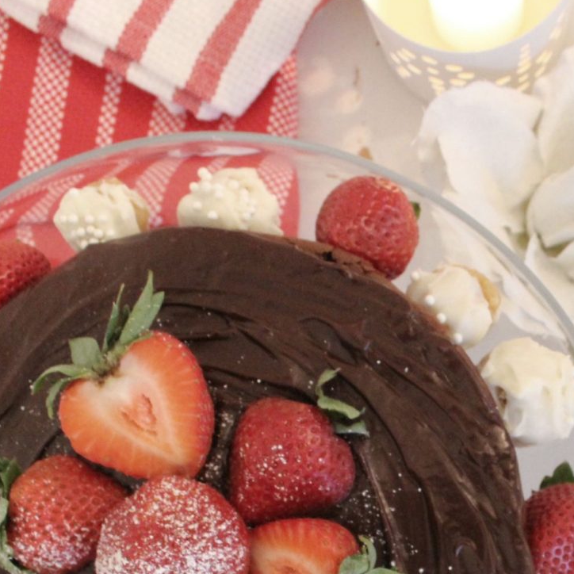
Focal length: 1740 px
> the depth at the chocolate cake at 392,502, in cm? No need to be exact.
57 cm.
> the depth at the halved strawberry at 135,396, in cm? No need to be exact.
54 cm.
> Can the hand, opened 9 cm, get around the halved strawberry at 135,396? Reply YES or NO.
YES.
